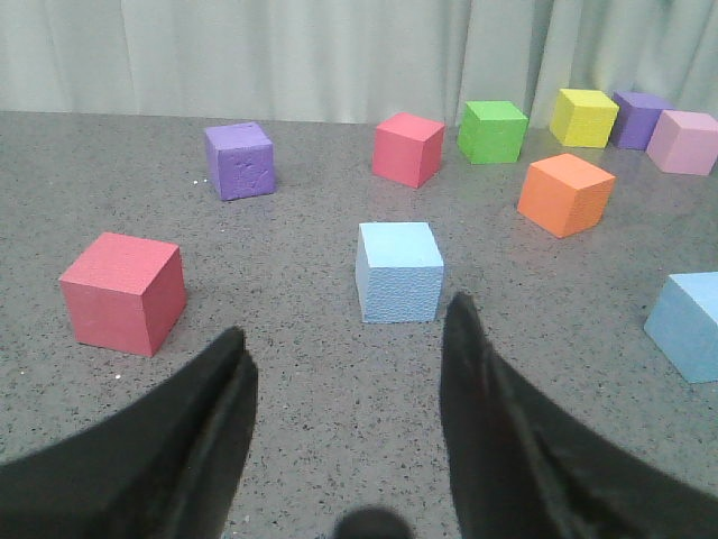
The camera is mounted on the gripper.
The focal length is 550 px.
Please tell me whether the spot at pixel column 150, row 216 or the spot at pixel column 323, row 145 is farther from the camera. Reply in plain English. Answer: Of the two, the spot at pixel column 150, row 216 and the spot at pixel column 323, row 145, the farther is the spot at pixel column 323, row 145.
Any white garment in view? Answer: No.
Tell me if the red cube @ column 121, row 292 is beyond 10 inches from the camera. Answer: Yes.
